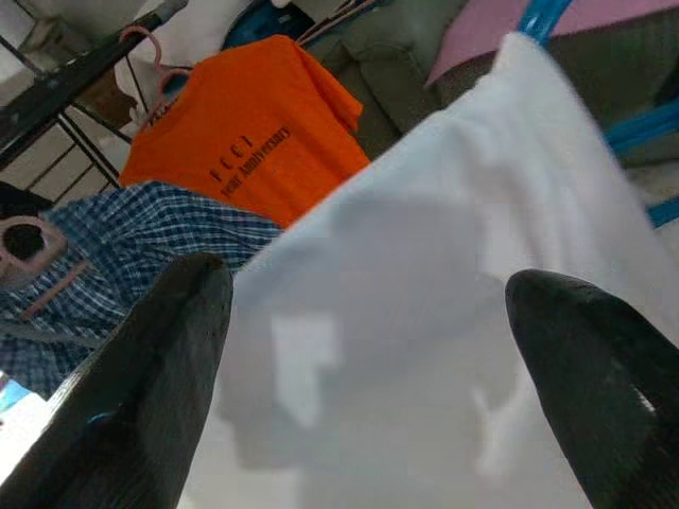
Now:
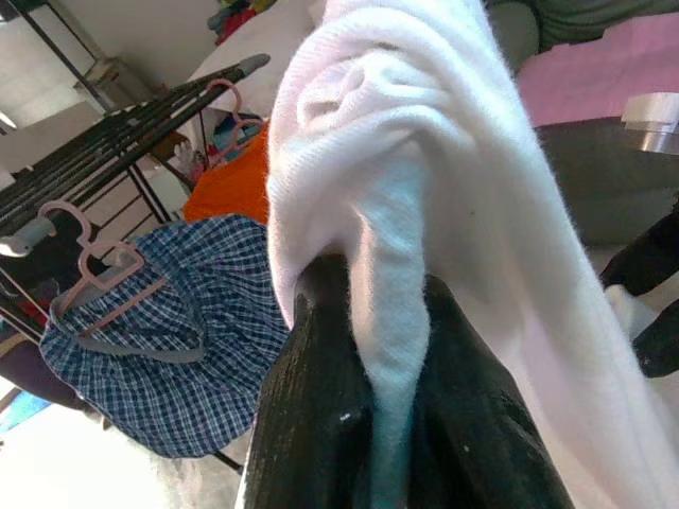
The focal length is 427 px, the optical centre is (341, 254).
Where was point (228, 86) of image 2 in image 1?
[145, 34]
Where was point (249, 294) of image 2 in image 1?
hidden
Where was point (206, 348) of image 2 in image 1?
hidden
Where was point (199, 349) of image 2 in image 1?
hidden
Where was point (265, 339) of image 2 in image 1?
hidden
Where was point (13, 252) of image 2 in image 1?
out of view
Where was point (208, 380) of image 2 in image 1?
hidden
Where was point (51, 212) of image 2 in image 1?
out of view
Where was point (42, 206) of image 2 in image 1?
out of view
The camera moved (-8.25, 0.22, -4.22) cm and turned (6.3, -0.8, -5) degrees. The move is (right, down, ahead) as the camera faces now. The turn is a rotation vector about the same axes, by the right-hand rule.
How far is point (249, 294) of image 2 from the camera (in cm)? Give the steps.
Match in image 1: hidden, so can't triangulate
Depth by eye ≈ 65.1 cm
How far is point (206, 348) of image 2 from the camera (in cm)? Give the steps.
Match in image 1: hidden, so can't triangulate
Depth by eye ≈ 67.6 cm
